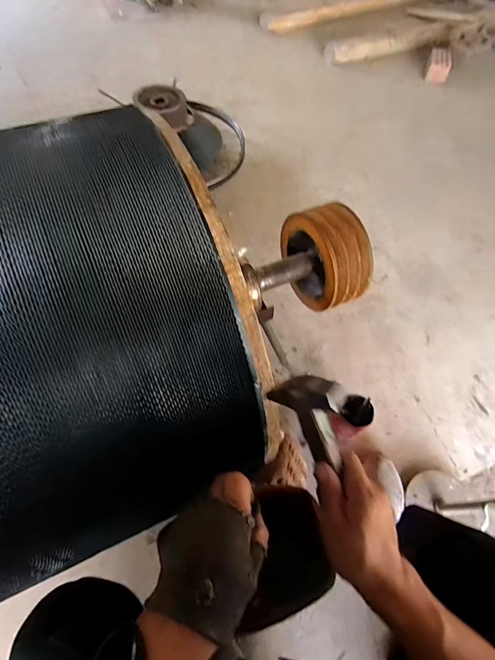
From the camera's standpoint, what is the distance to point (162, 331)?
57.5 centimetres

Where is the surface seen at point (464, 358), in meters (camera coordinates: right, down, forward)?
(0.646, 0.086, 1.072)

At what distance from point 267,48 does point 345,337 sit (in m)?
1.779

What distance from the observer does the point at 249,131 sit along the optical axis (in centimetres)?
154.9

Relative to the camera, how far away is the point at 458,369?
41.49 inches

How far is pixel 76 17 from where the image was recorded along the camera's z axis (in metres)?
2.121

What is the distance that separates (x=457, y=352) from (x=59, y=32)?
2591 millimetres

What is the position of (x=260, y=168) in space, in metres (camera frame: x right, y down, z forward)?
(0.054, -0.652, 1.460)

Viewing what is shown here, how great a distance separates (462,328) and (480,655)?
3.145ft

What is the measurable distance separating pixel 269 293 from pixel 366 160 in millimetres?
823

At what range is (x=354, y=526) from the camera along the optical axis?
0.336m

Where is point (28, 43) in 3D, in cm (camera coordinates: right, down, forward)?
(-117.6, -153.7, 192.9)

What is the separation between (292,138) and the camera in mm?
1522

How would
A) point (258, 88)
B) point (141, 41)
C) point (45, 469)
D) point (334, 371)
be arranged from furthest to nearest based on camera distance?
point (141, 41) → point (258, 88) → point (334, 371) → point (45, 469)

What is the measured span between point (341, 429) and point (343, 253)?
17.55 inches

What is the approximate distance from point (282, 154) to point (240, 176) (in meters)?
0.211

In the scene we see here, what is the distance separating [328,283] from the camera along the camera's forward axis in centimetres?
64.8

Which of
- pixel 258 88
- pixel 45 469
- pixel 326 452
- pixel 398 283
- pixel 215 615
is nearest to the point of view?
pixel 215 615

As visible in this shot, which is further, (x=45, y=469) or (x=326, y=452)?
(x=45, y=469)

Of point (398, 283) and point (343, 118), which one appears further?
point (343, 118)

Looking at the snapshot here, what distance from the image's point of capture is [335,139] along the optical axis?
1506 millimetres

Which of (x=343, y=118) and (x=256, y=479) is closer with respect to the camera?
(x=256, y=479)

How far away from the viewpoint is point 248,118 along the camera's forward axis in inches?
62.98
